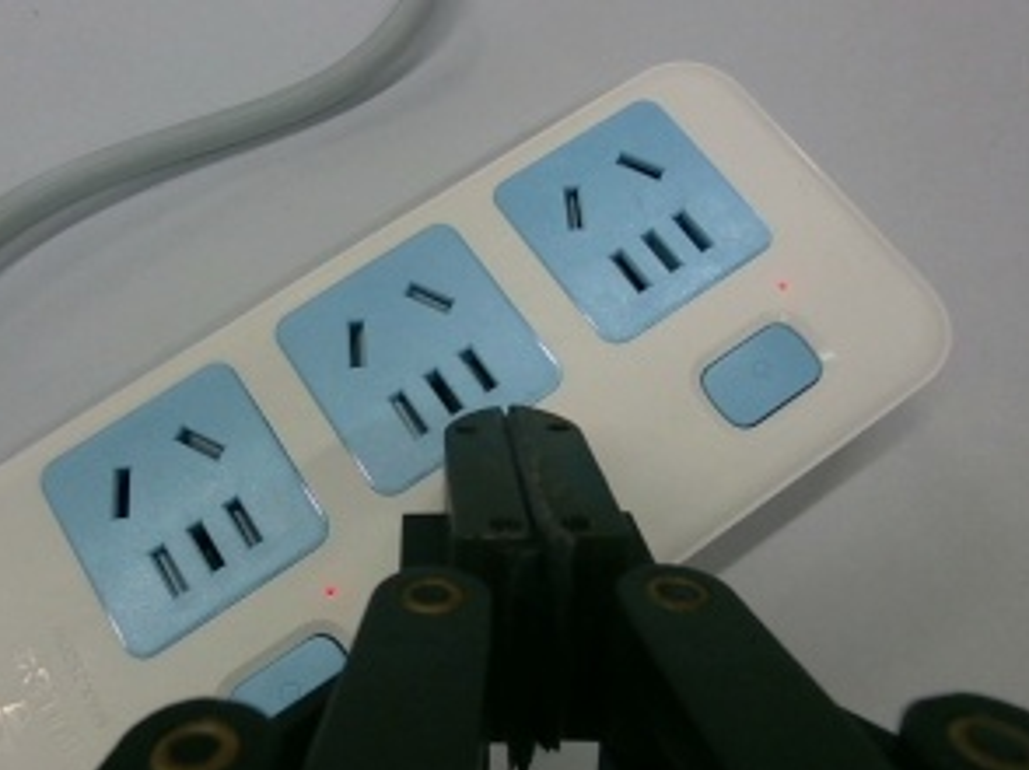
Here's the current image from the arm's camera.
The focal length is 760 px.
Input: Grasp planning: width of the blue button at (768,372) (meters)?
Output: 0.011 m
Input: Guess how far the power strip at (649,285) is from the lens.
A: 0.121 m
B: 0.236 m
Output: A: 0.121 m
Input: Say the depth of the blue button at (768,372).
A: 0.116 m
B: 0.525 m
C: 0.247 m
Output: A: 0.116 m
